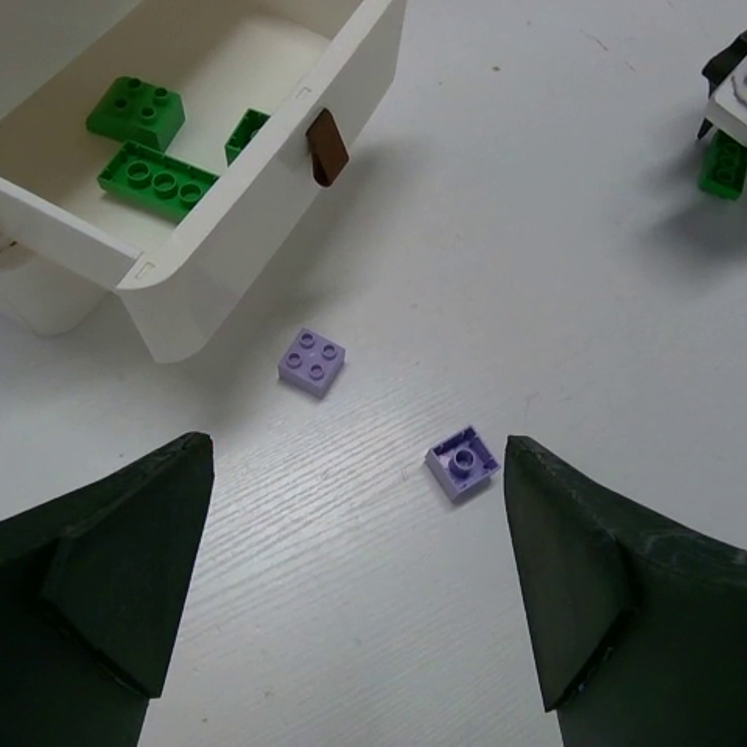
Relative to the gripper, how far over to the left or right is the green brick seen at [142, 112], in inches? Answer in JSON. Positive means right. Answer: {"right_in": -5.0}
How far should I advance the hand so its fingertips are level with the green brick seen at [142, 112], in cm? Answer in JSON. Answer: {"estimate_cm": 24.6}
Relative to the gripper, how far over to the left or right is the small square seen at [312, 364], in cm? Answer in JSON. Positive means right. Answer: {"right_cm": -3.6}
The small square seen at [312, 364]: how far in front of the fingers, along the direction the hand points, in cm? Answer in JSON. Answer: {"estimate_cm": 16.5}
